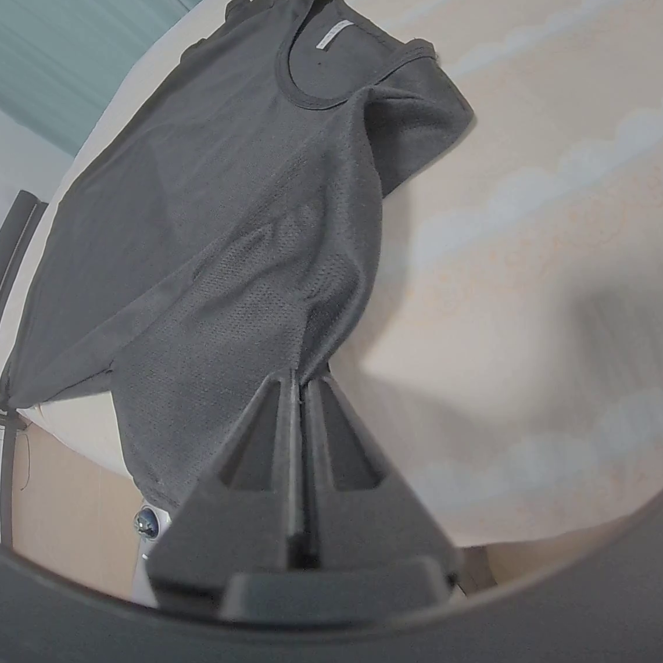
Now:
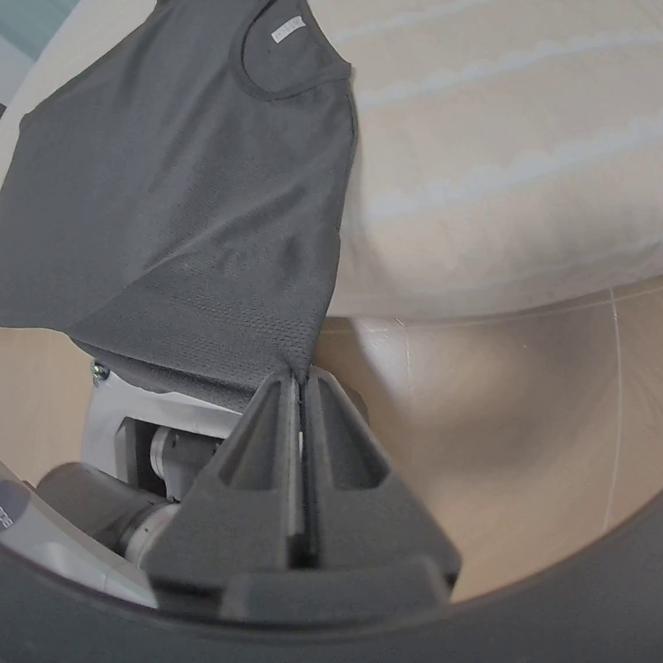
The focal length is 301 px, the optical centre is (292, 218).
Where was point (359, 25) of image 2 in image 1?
[461, 60]
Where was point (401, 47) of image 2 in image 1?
[551, 83]
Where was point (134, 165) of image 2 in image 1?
[143, 320]
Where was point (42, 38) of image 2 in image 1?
[85, 140]
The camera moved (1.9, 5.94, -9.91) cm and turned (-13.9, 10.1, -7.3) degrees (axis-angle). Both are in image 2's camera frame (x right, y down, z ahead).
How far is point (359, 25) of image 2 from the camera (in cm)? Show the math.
In image 1: (461, 60)
Lens distortion: too large to triangulate
Estimated depth ≈ 22.1 cm
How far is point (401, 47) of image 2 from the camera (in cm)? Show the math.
In image 1: (551, 83)
Lens distortion: too large to triangulate
Estimated depth ≈ 19.9 cm
